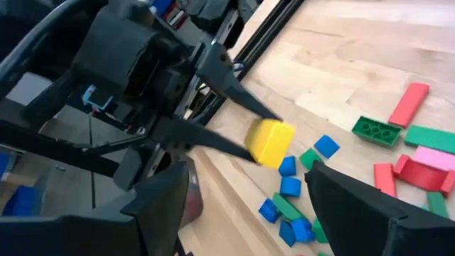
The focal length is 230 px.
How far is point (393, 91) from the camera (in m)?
0.393
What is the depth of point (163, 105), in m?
0.183
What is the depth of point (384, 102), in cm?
39.5
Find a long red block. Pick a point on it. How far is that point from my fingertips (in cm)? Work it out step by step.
Where the fingertips would meet: pixel (251, 168), depth ≈ 10.9 cm
Long red block: pixel (416, 92), depth ≈ 35.7 cm
Ahead = object depth - fingertip depth = 35.7 - 10.9 = 24.8 cm
Right of the fingertips ≈ 28.3 cm
Down from the fingertips ≈ -7.6 cm
Straight-line distance = √(ahead² + right² + down²) = √(24.8² + 28.3² + (-7.6)²) = 38.4 cm
